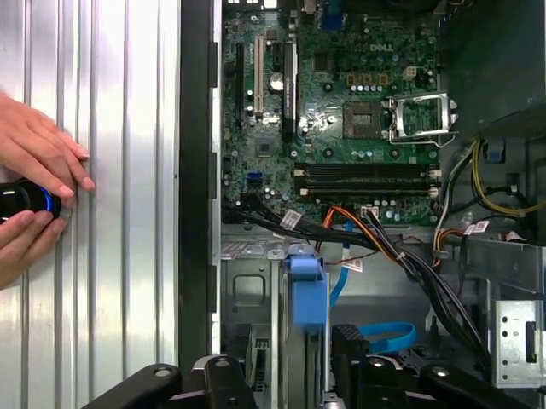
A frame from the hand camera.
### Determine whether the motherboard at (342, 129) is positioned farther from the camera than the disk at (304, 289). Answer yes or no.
Yes

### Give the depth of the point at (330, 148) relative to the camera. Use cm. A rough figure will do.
38 centimeters

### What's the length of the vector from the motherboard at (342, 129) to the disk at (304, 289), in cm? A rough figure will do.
22 centimeters

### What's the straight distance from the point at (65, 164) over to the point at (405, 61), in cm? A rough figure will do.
40 centimeters

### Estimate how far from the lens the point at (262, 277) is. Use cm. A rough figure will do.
39 centimeters

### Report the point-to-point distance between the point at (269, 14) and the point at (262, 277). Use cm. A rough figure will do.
30 centimeters

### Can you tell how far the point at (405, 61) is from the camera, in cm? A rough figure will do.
38 centimeters

